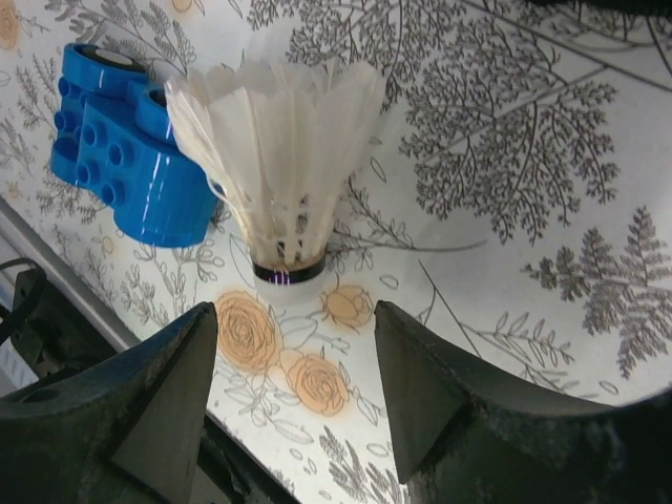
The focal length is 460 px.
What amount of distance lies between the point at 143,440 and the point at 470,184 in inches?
4.46

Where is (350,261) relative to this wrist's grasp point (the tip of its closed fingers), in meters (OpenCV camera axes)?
(0.019, -0.016, 0.020)

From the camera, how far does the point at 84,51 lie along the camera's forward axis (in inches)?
6.97

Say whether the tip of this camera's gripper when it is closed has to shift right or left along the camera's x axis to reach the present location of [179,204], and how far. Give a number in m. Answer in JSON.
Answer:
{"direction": "left", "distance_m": 0.046}

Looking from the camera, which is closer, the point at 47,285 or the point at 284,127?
the point at 284,127

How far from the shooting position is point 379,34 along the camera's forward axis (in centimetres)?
14.5

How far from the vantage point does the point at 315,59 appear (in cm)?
15.7

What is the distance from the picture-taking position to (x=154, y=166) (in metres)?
0.16

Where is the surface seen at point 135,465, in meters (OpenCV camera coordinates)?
(-0.034, 0.037, 0.074)

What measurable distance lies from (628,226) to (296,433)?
0.15 metres

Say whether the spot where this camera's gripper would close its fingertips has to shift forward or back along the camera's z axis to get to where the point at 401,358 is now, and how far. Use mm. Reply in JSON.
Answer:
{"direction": "back", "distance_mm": 36}

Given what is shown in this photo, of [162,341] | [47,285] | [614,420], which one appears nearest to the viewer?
[614,420]

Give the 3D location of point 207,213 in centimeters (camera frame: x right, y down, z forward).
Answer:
(-5.2, -1.5, 18.0)

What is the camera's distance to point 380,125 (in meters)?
0.15

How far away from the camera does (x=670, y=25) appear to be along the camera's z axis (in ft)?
0.38

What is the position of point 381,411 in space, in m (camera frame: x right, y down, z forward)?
(0.017, 0.061, 0.175)

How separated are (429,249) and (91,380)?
10.8cm

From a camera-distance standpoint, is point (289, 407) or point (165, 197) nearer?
point (165, 197)

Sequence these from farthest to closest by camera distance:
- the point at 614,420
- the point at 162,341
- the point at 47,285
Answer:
1. the point at 47,285
2. the point at 162,341
3. the point at 614,420

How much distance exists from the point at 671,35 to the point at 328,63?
9.2cm

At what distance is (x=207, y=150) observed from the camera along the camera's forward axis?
0.12 metres

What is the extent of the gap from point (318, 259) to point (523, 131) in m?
0.07

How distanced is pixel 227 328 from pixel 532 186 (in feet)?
0.46

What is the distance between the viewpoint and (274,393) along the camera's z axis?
0.657ft

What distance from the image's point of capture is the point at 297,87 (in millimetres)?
125

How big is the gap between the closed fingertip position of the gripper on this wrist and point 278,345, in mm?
50

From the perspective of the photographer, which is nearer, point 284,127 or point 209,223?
point 284,127
